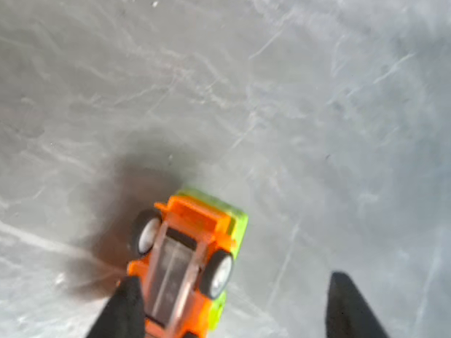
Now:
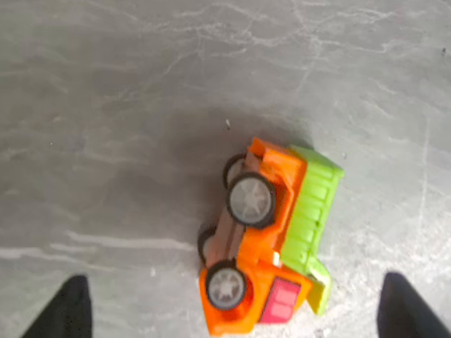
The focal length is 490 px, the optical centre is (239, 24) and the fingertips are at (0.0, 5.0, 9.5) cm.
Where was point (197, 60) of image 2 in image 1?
[166, 95]
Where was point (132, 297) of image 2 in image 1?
[28, 300]
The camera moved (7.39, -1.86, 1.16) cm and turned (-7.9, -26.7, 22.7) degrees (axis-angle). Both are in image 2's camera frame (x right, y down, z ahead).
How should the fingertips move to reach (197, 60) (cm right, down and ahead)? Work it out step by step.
Match in image 1: (166, 95)
Lens distortion: small
Corrected for the turn = (166, 95) rotated by (7.9, 26.7, -22.7) degrees = (415, 6)
Shift in x = 415 - 197 = 218 px
Pixels from centre = 415 - 239 = 176 px
Depth = (focal length · move right - pixels from centre · move ahead) / shift = (490 · 7.39 - 176 · 1.16) / 218 = (3621.1 - 204.16) / 218 = 3416.94 / 218 = 15.7 cm
Right of the camera = (x - centre x) · depth / focal length = (197 - 239) · 15.7 / 490 = -1.3 cm
Down from the camera = (y - centre y) · depth / focal length = (60 - 24) · 15.7 / 490 = 1.2 cm
Offset = (right, down, depth) - fingertips = (-1.3, 1.2, 15.7) - (0.0, 5.0, 9.5) = (-1.3, -3.8, 6.2) cm
Between the fingers? no
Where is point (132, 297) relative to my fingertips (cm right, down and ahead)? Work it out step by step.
Match in image 1: (28, 300)
Lens distortion: small
Corrected for the turn = (28, 300) rotated by (7.9, 26.7, -22.7) degrees = (364, 220)
Shift in x = 364 - 132 = 232 px
Pixels from centre = 364 - 239 = 125 px
Depth = (focal length · move right - pixels from centre · move ahead) / shift = (490 · 7.39 - 125 · 1.16) / 232 = (3621.1 - 145) / 232 = 3476.1 / 232 = 15.0 cm
Right of the camera ≈ -3.3 cm
Down from the camera ≈ 7.8 cm
Offset = (right, down, depth) - fingertips = (-3.3, 7.8, 15.0) - (0.0, 5.0, 9.5) = (-3.3, 2.8, 5.5) cm
Between the fingers? no
